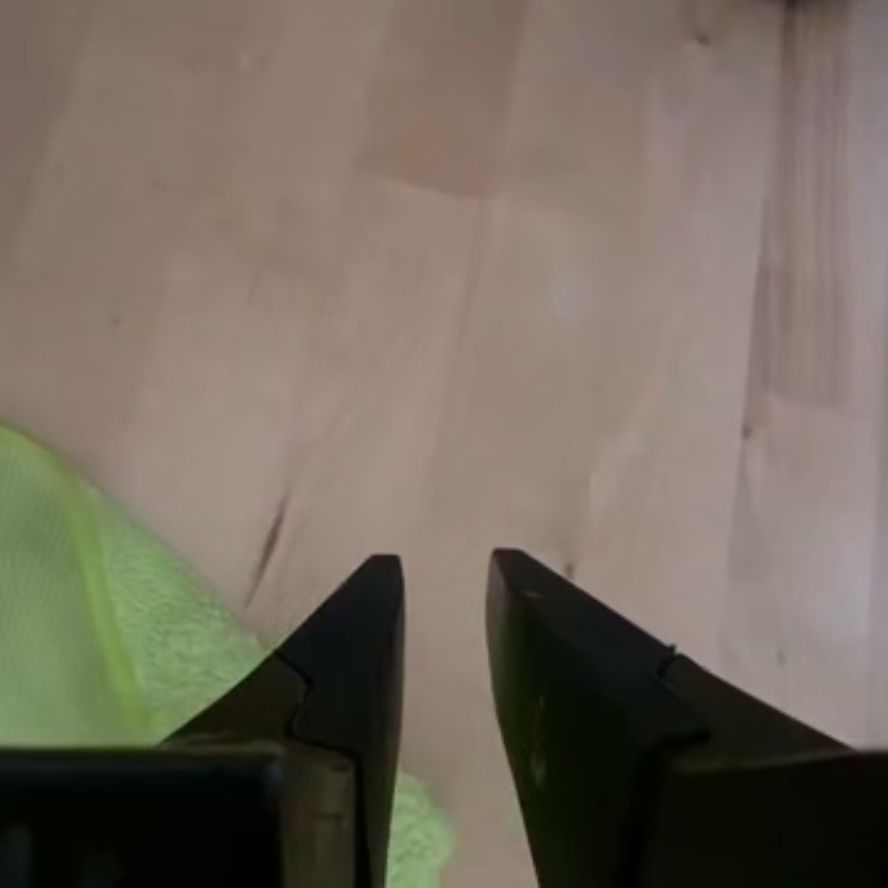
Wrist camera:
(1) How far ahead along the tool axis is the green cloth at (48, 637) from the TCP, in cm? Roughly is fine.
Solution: 9 cm.
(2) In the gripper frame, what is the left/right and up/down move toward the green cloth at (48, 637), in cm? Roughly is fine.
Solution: 9 cm left, 7 cm down.
